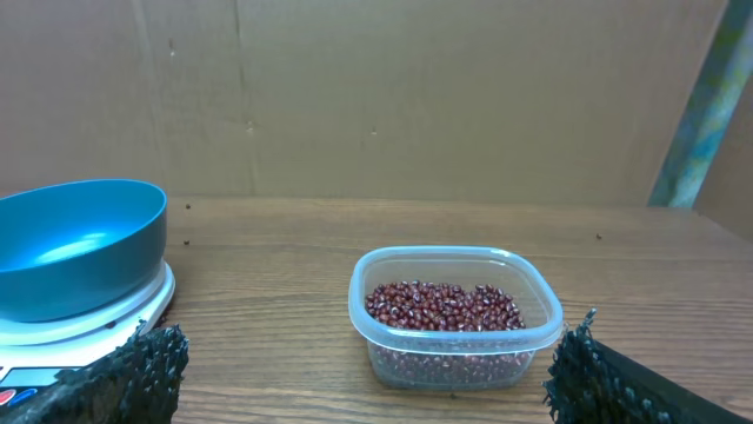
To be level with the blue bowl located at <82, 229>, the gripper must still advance 11in.
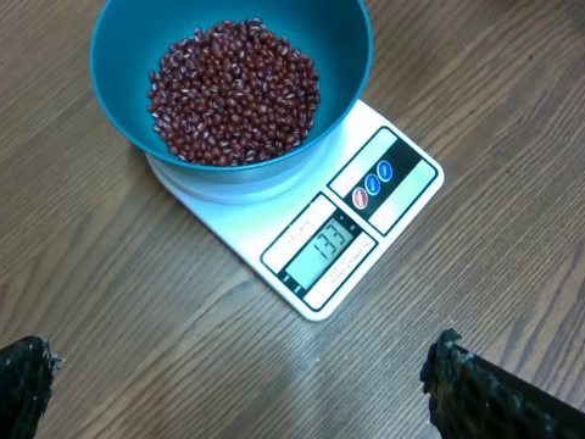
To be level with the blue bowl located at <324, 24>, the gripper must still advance 9in.
